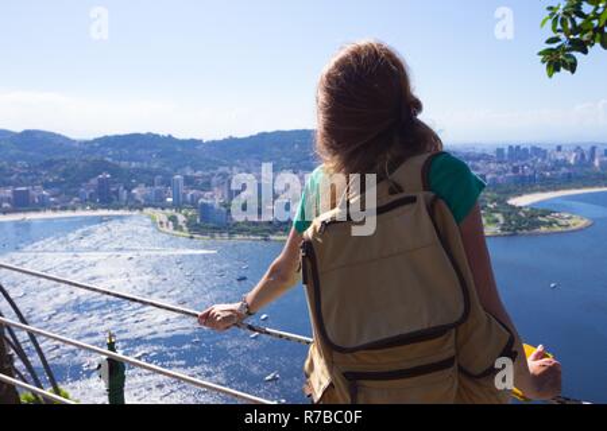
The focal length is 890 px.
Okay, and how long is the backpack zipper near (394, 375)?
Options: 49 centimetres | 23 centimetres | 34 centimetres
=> 23 centimetres
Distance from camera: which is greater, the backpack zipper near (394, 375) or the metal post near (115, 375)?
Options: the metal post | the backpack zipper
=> the metal post
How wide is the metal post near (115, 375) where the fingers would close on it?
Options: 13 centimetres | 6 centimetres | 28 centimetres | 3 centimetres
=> 6 centimetres
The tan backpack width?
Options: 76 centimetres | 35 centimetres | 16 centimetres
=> 35 centimetres
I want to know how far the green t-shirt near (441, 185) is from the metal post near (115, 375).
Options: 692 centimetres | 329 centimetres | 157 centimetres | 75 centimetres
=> 157 centimetres
